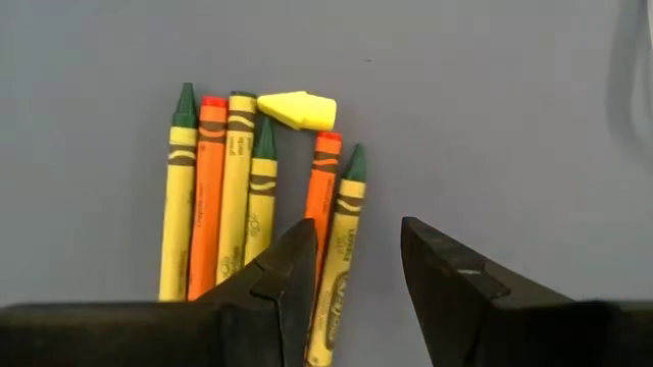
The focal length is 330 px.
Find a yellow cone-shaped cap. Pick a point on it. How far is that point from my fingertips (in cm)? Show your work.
Where the fingertips would meet: pixel (358, 238), depth ≈ 10.9 cm
Yellow cone-shaped cap: pixel (302, 110), depth ≈ 10.7 cm
Forward = object depth − fingertip depth = 10.7 − 10.9 = -0.2 cm
Right of the fingertips ≈ -1.8 cm
Down from the fingertips ≈ -4.2 cm
Total distance = √(forward² + right² + down²) = √((-0.2)² + (-1.8)² + (-4.2)²) = 4.6 cm
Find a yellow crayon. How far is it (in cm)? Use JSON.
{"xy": [330, 304], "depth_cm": 11.4}
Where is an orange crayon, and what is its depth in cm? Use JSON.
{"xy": [214, 103], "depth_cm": 10.5}
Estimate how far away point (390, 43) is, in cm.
11.8
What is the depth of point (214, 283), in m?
0.110
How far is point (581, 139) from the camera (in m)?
0.135
